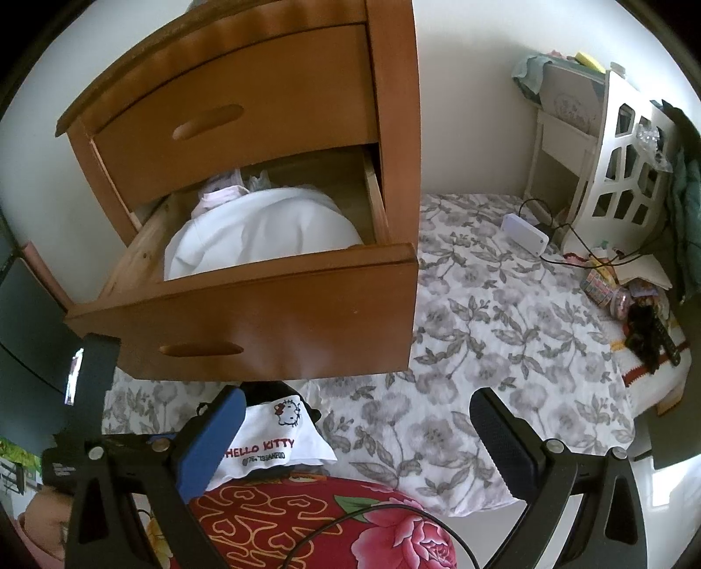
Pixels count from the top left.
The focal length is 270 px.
Estimate the distance from the camera to pixel (511, 496).
24.6 centimeters
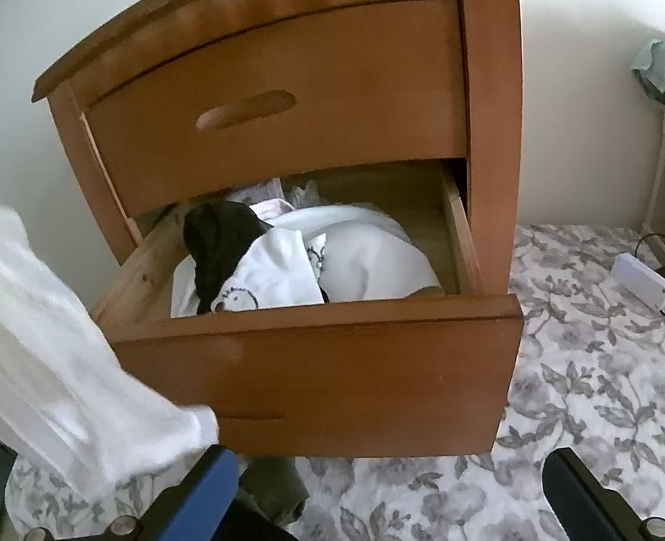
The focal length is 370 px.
Estimate the distance from the camera to pixel (436, 142).
29.9 centimeters
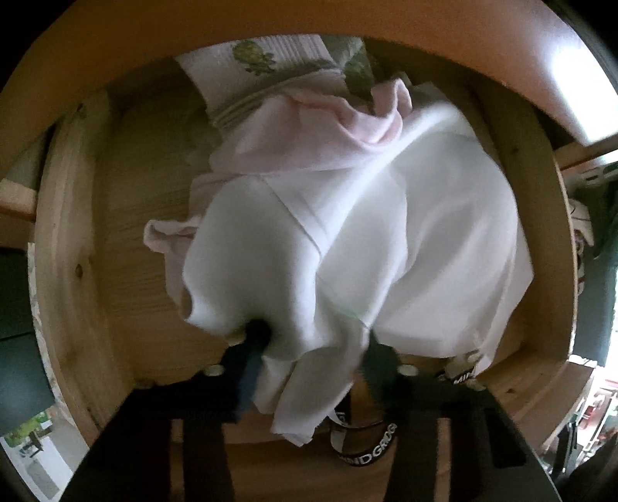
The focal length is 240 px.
Estimate the distance from the camera to pixel (252, 181).
8.2 centimeters
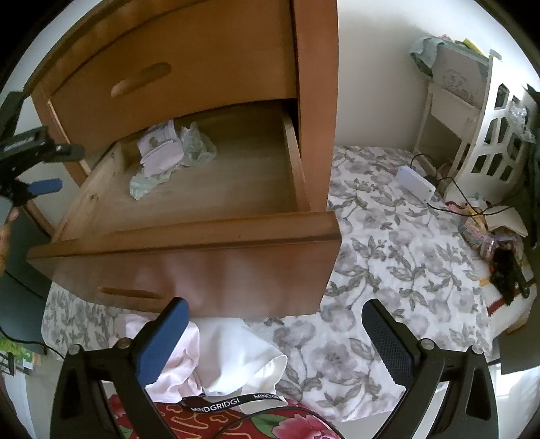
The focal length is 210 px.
Estimate the distance from the camera to pixel (298, 135).
25.4 centimeters
